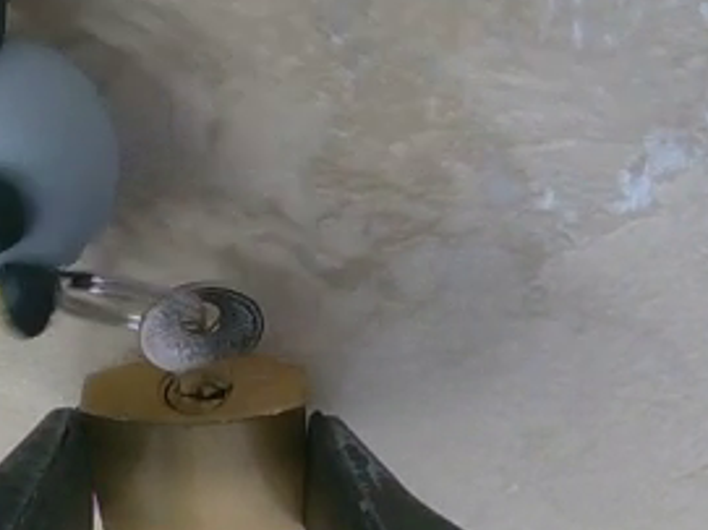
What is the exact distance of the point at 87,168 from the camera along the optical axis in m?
0.103

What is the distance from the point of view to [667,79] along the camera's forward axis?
12.6 centimetres

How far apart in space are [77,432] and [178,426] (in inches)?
0.54

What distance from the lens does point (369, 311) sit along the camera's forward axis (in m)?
0.145

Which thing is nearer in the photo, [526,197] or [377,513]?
[377,513]

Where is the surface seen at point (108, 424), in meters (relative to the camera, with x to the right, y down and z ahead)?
(-0.034, 0.022, 0.137)

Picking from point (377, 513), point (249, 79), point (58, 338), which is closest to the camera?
point (377, 513)

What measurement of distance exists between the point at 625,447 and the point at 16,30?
0.107 meters

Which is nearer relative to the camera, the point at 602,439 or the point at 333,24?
the point at 333,24

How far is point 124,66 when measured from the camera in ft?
0.400

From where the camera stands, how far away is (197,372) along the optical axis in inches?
5.64

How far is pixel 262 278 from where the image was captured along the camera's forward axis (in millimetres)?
140

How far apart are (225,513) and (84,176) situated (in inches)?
2.29

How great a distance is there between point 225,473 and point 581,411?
5.4 cm

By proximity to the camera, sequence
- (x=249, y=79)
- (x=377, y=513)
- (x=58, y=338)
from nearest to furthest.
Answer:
(x=377, y=513) < (x=249, y=79) < (x=58, y=338)

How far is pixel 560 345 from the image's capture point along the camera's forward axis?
0.490ft

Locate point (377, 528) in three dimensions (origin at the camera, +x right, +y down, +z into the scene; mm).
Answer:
(2, 25, 97)

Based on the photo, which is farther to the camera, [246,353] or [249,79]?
[246,353]

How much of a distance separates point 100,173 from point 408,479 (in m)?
0.081

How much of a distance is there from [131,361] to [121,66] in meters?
0.047

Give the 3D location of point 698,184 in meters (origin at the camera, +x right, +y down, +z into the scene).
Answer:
(0.042, -0.010, 0.135)

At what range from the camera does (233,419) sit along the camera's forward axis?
0.135m

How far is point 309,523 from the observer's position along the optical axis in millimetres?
142
